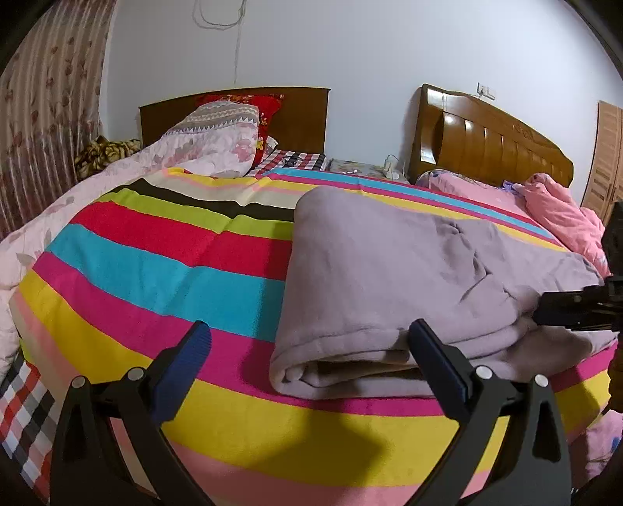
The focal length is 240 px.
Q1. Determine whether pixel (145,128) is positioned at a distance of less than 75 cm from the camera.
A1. Nope.

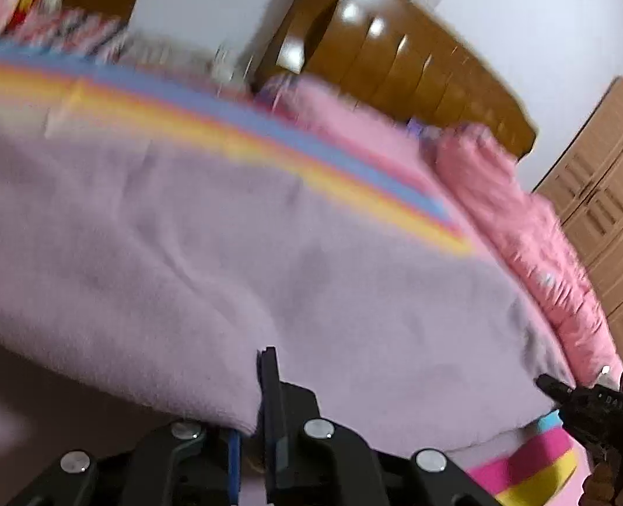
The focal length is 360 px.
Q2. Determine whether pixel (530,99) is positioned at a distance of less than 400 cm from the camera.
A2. Yep.

